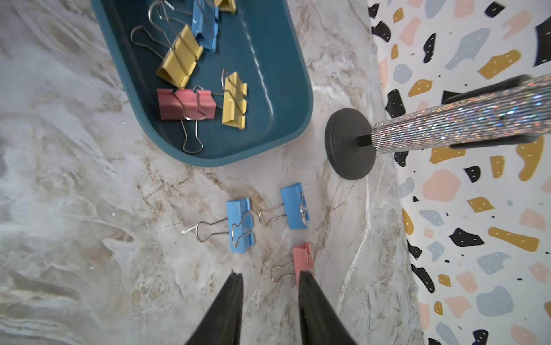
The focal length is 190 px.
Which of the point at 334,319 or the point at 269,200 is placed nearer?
the point at 334,319

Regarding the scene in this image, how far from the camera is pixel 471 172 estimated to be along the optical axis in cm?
33.4

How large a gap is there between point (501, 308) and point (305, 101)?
1.526 feet

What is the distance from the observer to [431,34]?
1.159ft

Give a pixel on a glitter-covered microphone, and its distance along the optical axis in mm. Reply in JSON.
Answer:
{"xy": [462, 119], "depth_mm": 164}

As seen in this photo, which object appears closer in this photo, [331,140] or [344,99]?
[331,140]

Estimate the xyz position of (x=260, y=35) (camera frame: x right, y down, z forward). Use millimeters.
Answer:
(-13, -154, 235)

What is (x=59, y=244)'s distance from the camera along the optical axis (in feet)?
0.489

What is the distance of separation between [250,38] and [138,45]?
126mm

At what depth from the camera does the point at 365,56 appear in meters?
0.383

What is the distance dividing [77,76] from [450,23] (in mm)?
526

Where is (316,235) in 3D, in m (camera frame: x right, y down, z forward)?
(0.065, 0.086, 0.278)

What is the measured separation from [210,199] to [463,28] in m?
0.471

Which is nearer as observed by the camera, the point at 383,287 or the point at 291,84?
the point at 291,84

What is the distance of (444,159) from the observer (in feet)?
1.191

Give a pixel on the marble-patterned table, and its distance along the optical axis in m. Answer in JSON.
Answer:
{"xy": [89, 194], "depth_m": 0.161}

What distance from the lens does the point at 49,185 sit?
0.149 meters

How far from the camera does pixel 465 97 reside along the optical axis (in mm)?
166

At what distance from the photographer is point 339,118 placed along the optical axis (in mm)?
304
